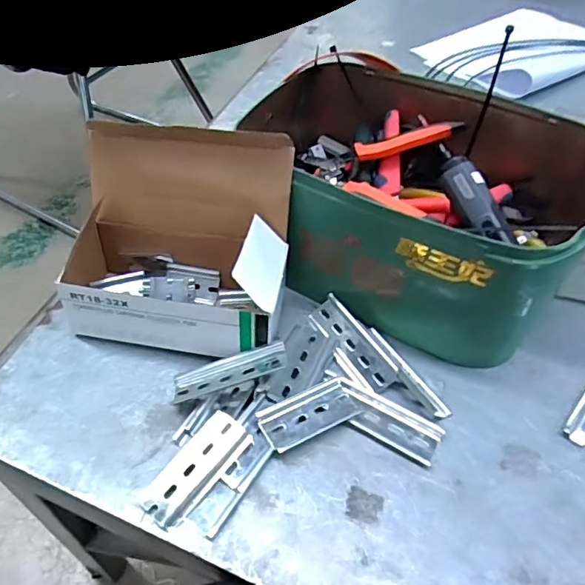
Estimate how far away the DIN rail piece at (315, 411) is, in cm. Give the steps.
Edge pixels: (259, 429), (354, 386)
Actual span ≈ 8.4 cm
Span in pixels = sqrt((354 - 259)^2 + (429 - 386)^2) = 104 px
Focal length ≈ 520 px
Distance = focal length * actual span / span in pixels = 520 * 8.4 / 104 = 42.0 cm
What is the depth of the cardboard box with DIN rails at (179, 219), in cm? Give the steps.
Edge pixels: (60, 273), (282, 273)
Actual span ≈ 19.6 cm
Span in pixels = 282 - 60 = 222 px
Distance = focal length * actual span / span in pixels = 520 * 19.6 / 222 = 45.9 cm
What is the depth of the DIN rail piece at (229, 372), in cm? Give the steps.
Edge pixels: (174, 391), (285, 354)
Actual span ≈ 9.9 cm
Span in pixels = sqrt((285 - 174)^2 + (391 - 354)^2) = 117 px
Distance = focal length * actual span / span in pixels = 520 * 9.9 / 117 = 44.0 cm
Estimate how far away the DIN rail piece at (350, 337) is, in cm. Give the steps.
Edge pixels: (323, 302), (392, 384)
Actual span ≈ 9.5 cm
Span in pixels = sqrt((392 - 323)^2 + (384 - 302)^2) = 107 px
Distance = focal length * actual span / span in pixels = 520 * 9.5 / 107 = 46.2 cm
